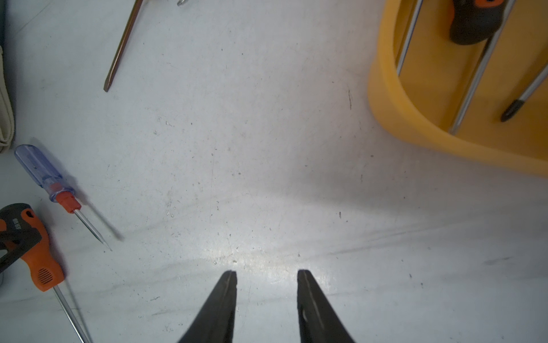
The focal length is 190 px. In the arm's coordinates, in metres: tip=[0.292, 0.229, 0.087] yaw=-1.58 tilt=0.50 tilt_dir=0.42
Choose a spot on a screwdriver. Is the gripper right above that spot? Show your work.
Screwdriver: at (56, 186)
Where the gripper would land: (286, 234)
Gap right in the image ≈ -0.256 m
Gap up in the image ≈ 0.033 m
Image right, in the arm's axes = (cos(yaw), sin(yaw)) = (cos(-1.58), sin(-1.58)) = (-0.009, -1.000)
Image up, in the arm's axes = (-sin(yaw), cos(yaw)) = (1.000, -0.009)
Move = gap right × image right + gap up × image up = -0.256 × (-0.009, -1.000) + 0.033 × (1.000, -0.009) = (0.035, 0.256) m
New position = tip + move = (0.292, 0.229) + (0.035, 0.256) = (0.327, 0.485) m
Length of the move = √(0.035² + 0.256²) = 0.258 m
Lined up (within 0.02 m)? 0.258 ≥ 0.02, so no
